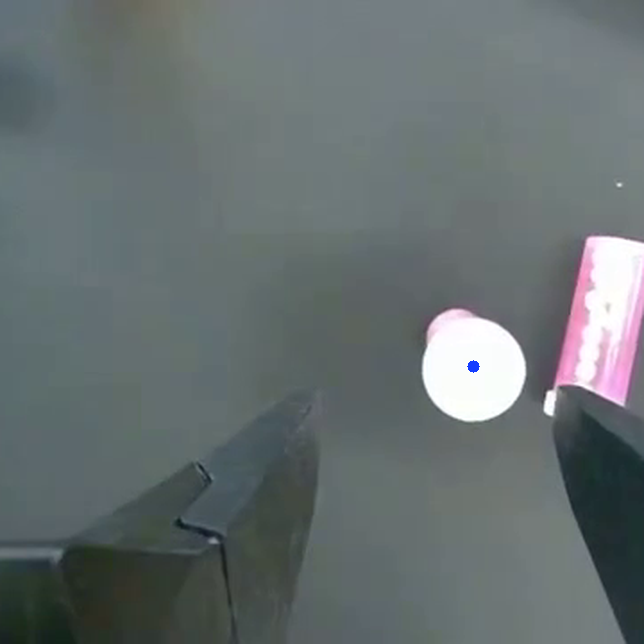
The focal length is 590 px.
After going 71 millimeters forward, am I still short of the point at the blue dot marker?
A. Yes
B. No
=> B
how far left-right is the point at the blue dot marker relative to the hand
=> 9 millimeters right.
